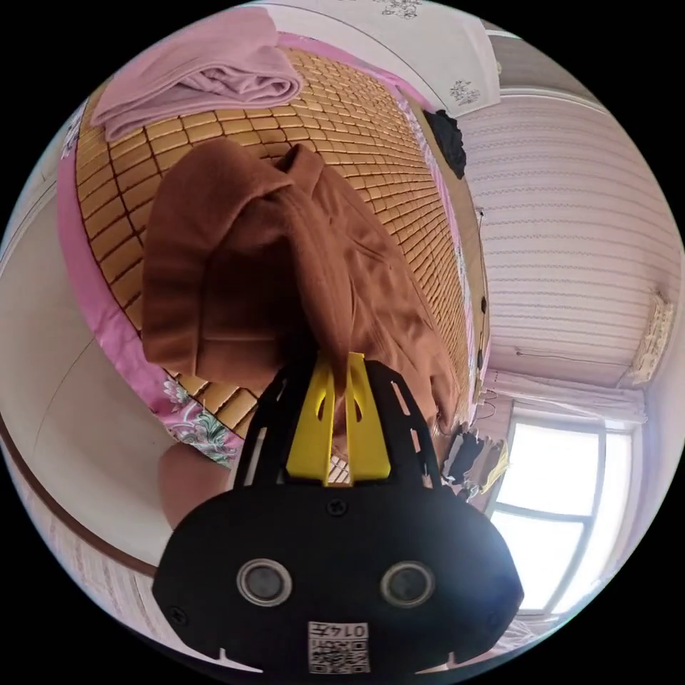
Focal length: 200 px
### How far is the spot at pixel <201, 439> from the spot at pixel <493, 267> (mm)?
2263 mm

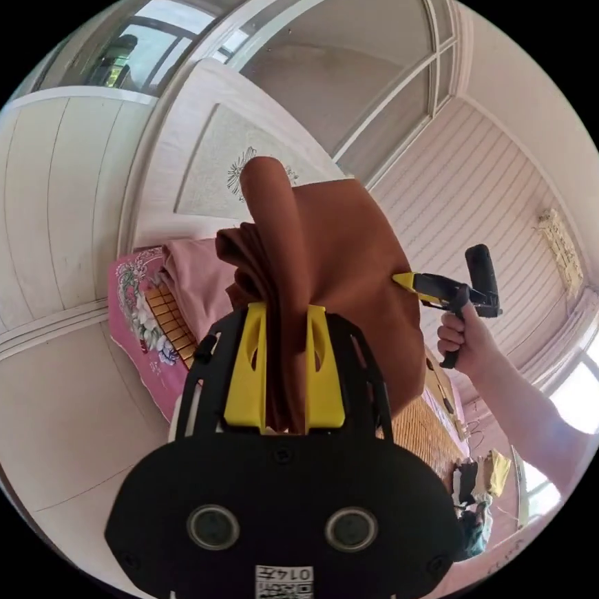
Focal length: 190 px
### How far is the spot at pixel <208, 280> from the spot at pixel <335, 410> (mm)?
496 mm

